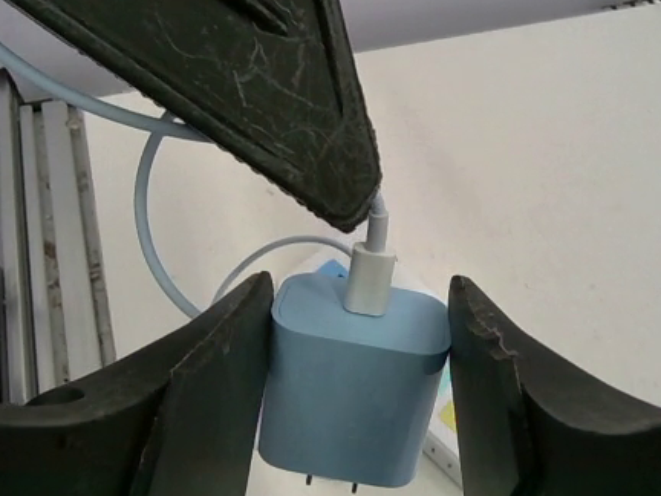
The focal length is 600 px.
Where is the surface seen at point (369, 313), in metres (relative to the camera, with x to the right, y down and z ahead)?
(0.009, 0.015, 0.139)

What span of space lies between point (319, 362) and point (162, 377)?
50 millimetres

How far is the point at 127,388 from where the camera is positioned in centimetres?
8.4

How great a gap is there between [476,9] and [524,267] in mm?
365

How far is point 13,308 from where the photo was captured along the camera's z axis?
443mm

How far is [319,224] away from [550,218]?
19.3cm

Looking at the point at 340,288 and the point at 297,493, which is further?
the point at 297,493

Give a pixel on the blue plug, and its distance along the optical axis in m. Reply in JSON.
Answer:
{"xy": [352, 407], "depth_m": 0.134}

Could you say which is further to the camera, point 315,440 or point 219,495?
point 315,440

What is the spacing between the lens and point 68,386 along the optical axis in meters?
0.087

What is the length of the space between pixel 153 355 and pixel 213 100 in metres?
0.047

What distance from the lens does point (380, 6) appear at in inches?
24.79

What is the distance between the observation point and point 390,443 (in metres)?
0.134

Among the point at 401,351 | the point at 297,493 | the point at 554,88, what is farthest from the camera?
the point at 554,88

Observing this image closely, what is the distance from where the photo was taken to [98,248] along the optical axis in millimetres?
475

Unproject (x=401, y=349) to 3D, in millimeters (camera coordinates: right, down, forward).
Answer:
(16, 22, 132)

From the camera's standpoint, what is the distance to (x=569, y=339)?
424mm

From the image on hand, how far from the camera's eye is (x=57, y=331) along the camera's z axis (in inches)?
17.38

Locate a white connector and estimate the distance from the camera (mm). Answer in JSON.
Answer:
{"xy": [367, 279], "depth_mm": 138}
